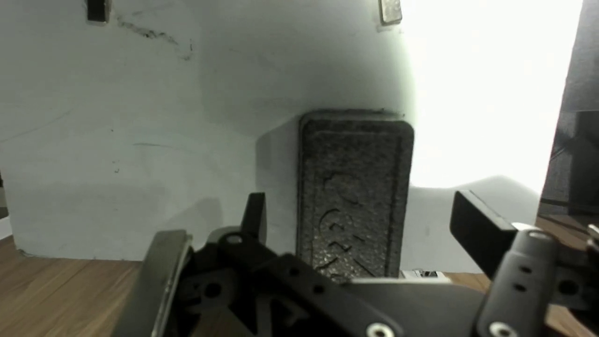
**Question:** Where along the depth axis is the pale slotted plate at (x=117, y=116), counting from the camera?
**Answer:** 18.3 cm

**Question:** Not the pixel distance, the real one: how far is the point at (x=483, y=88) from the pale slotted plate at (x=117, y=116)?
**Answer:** 18.7 cm

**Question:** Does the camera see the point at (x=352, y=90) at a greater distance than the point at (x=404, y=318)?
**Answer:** yes

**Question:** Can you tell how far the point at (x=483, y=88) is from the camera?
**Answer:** 16.7 cm

